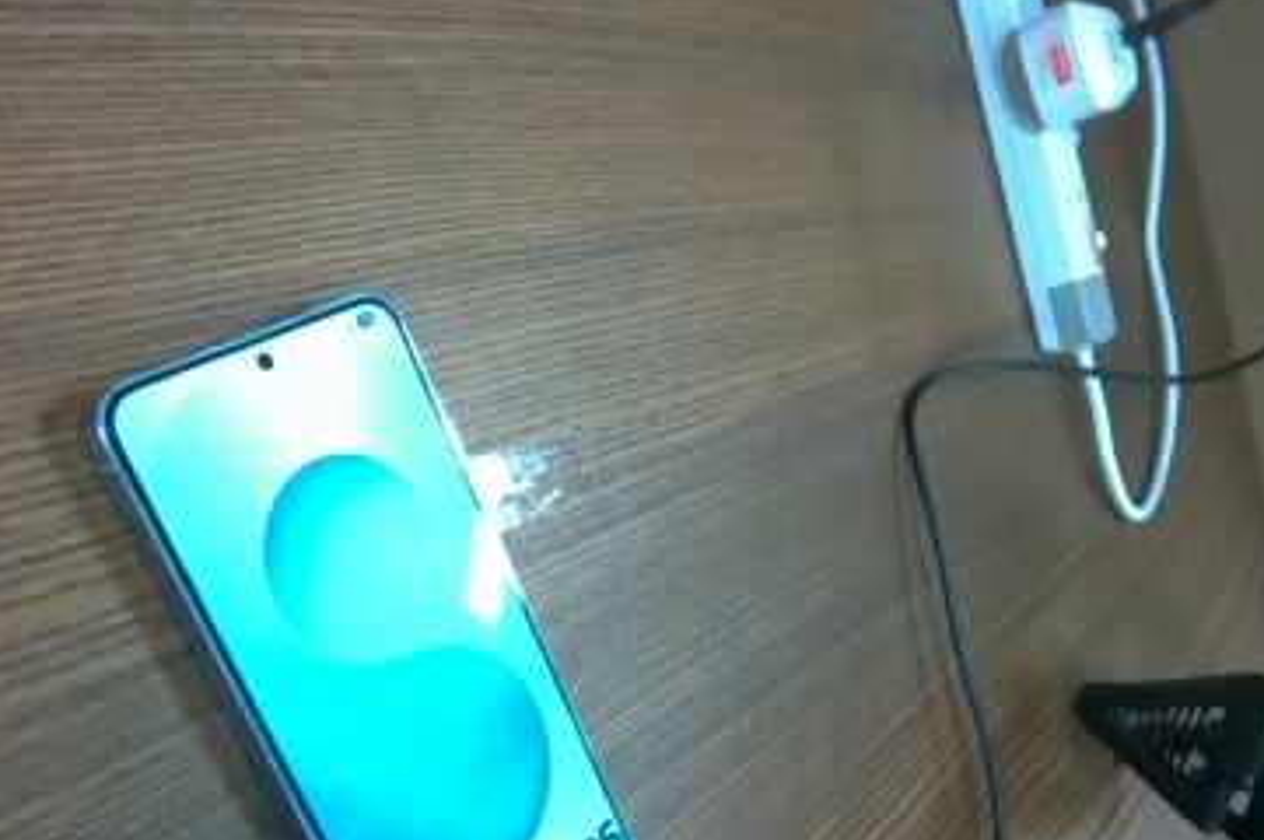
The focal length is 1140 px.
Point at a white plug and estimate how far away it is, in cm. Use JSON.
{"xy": [1076, 61], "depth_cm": 49.0}
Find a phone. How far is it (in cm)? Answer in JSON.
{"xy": [281, 453], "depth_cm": 21.3}
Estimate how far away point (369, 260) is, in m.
0.244
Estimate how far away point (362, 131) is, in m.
0.248
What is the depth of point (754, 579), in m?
0.336
